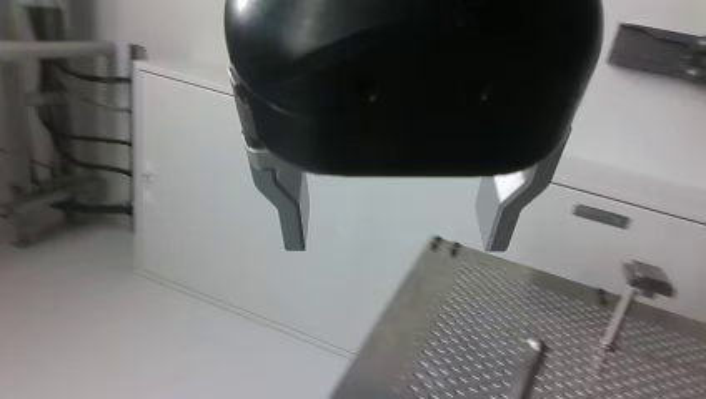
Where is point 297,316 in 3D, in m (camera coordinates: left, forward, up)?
(0.188, 1.548, -0.311)

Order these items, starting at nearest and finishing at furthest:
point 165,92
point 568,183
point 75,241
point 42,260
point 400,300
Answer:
1. point 400,300
2. point 568,183
3. point 165,92
4. point 42,260
5. point 75,241

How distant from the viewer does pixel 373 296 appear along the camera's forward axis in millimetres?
1423

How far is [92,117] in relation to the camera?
1820 mm

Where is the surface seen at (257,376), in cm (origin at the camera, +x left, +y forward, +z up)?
(28.1, 140.4, -44.7)

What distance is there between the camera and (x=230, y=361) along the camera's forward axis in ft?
4.71

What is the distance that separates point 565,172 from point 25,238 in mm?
1738

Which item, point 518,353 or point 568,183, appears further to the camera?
point 568,183

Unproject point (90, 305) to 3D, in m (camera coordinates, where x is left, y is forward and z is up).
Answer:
(0.809, 1.534, -0.272)

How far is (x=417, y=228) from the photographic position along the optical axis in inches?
51.25

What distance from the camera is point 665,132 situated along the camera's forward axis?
1.27m

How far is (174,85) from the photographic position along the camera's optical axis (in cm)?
143.1

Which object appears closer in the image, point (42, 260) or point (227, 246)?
point (227, 246)

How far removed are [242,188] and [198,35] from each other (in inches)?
22.29

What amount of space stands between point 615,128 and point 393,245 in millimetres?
644

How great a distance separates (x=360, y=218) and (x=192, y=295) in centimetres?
68.9

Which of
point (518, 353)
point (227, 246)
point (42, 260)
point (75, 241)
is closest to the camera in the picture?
point (518, 353)

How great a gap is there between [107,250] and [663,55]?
5.932ft

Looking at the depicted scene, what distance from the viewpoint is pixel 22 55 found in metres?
1.45

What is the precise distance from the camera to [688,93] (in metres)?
1.23

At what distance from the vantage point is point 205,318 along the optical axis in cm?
158.0

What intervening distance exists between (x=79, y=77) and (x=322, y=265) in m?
1.09

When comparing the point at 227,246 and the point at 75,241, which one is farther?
the point at 75,241
